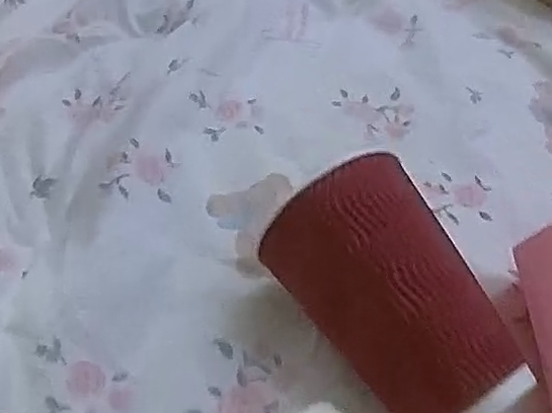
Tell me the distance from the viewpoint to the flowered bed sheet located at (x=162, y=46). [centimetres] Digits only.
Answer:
42.9
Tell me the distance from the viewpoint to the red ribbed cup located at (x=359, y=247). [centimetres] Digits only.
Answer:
26.6
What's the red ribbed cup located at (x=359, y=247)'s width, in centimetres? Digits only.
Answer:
6.9
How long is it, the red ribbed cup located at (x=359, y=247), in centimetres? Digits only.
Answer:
11.9
